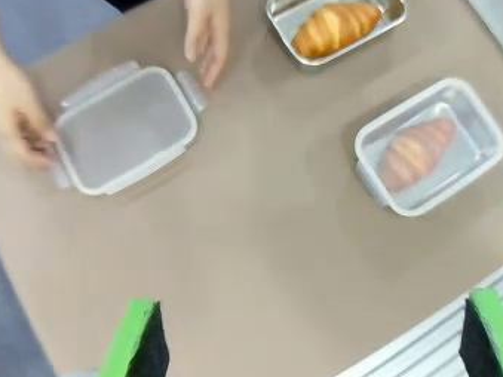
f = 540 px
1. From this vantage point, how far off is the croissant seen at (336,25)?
about 727 millimeters
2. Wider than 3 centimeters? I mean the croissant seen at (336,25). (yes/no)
yes
